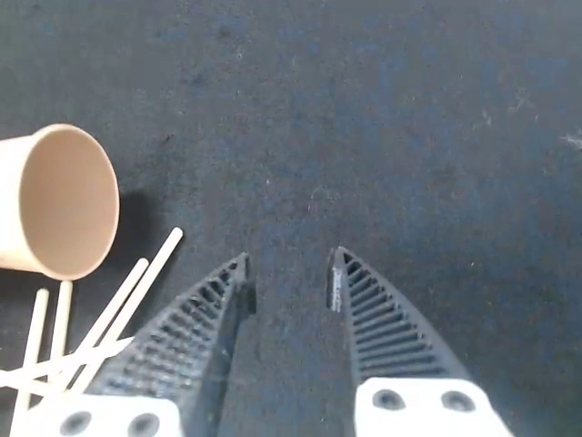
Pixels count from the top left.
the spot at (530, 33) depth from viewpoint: 27.0 centimeters
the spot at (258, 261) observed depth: 22.2 centimeters
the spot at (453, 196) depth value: 23.0 centimeters
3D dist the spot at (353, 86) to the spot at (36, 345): 23.0 centimeters
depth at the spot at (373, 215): 22.9 centimeters
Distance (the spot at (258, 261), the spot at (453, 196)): 11.4 centimeters
